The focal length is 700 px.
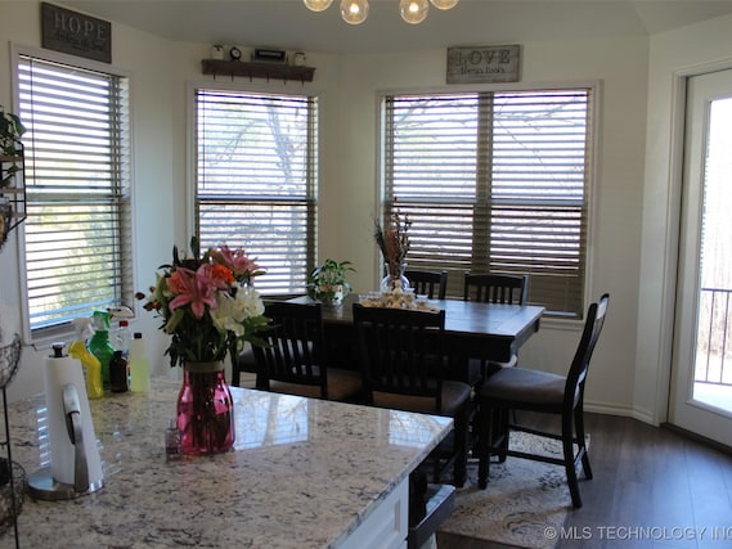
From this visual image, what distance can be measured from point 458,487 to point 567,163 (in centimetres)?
247

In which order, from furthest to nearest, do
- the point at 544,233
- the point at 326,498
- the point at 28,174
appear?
the point at 544,233 → the point at 28,174 → the point at 326,498

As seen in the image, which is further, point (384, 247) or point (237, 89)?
point (237, 89)

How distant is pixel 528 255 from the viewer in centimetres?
502

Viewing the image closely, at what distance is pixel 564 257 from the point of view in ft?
16.1

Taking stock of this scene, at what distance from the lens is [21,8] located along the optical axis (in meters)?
3.73

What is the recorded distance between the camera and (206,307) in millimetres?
1556

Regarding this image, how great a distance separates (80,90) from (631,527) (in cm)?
382

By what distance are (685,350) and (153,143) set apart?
3729 mm

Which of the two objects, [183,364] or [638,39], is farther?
[638,39]

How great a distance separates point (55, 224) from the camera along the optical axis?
408 centimetres

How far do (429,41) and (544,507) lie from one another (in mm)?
3272

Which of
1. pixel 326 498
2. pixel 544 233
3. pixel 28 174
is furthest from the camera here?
pixel 544 233

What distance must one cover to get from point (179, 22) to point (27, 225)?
1.75 meters

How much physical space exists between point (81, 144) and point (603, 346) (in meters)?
3.64

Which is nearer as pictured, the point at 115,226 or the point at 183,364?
the point at 183,364

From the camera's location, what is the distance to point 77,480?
139cm

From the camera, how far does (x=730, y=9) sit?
391 centimetres

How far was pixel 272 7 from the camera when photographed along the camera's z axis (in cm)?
470

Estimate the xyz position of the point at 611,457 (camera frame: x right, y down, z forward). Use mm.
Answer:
(1402, 1042, 3986)

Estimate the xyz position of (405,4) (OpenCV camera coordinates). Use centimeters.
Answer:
(18, -119, 308)

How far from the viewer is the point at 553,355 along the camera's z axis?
4.95 metres

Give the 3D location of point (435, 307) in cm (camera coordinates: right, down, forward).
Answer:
(37, 18, 377)
